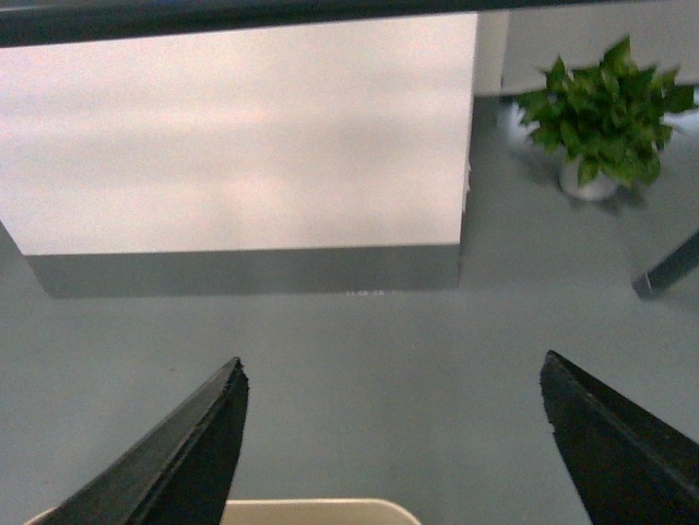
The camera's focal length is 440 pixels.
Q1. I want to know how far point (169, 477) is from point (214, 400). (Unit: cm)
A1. about 1.8 centimetres

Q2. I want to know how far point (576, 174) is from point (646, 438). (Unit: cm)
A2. about 116.7 centimetres

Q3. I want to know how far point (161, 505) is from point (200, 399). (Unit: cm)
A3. about 2.2 centimetres

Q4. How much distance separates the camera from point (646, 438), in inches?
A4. about 2.8 inches

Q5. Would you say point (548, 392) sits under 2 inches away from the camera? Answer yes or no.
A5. no

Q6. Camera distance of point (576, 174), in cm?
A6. about 108.3 centimetres

